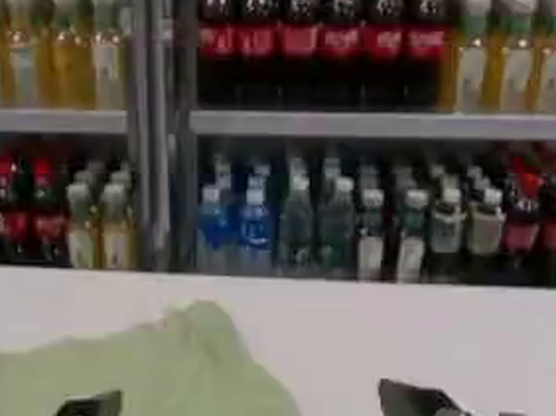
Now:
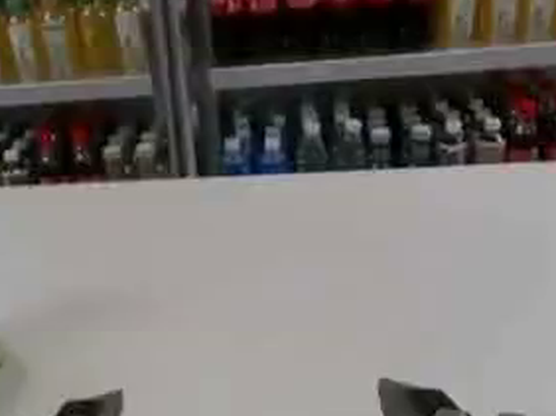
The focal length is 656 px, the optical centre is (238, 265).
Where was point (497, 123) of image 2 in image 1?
[497, 195]
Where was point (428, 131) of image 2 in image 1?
[424, 198]
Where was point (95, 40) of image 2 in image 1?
[68, 68]
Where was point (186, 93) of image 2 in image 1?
[164, 135]
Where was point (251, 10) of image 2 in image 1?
[243, 52]
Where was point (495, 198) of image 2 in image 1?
[546, 337]
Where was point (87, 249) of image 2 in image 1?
[20, 375]
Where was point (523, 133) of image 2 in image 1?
[524, 208]
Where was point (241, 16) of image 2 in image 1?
[232, 58]
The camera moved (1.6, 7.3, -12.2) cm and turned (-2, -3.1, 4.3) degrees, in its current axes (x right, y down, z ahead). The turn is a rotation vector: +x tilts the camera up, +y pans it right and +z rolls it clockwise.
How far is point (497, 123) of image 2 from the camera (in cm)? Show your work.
Same point in image 1: (497, 195)
Lens distortion: small
Without the rotation = (497, 195) rotated by (2, 3.1, -4.3) degrees = (533, 149)
Shift in x = 533 − 497 = 36 px
Pixels from centre = 533 − 238 = 295 px
Depth = (focal length × move right − pixels from centre × move ahead) ÷ shift = (656 × 1.6 − 295 × (-12.2)) ÷ 36 = (1049.6 − (-3599)) ÷ 36 = 4648.6 ÷ 36 = 129.1 cm
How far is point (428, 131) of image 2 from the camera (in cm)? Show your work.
Same point in image 1: (424, 198)
Lens distortion: small
Without the rotation = (424, 198) rotated by (2, 3.1, -4.3) degrees = (457, 158)
Shift in x = 457 − 428 = 29 px
Pixels from centre = 457 − 238 = 219 px
Depth = (focal length × move right − pixels from centre × move ahead) ÷ shift = (656 × 1.6 − 219 × (-12.2)) ÷ 29 = (1049.6 − (-2671.8)) ÷ 29 = 3721.4 ÷ 29 = 128.3 cm
